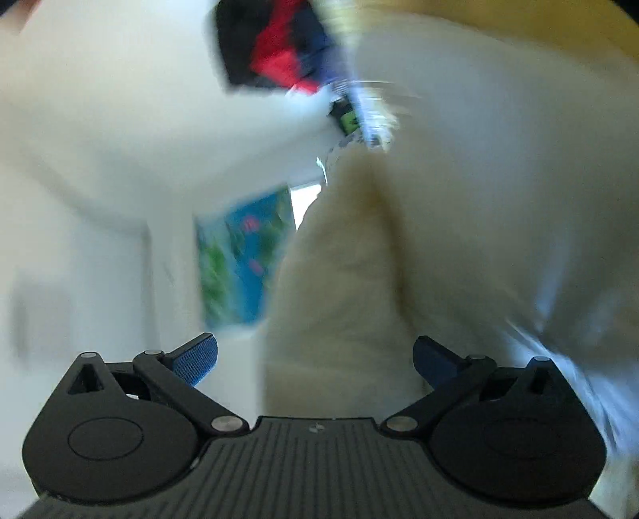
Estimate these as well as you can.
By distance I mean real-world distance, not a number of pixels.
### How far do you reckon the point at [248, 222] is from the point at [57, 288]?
6.0 feet

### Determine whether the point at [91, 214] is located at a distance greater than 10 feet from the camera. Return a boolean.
false

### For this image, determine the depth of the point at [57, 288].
5.1 feet

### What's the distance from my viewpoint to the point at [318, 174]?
8.7 feet

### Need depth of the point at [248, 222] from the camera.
9.1 feet

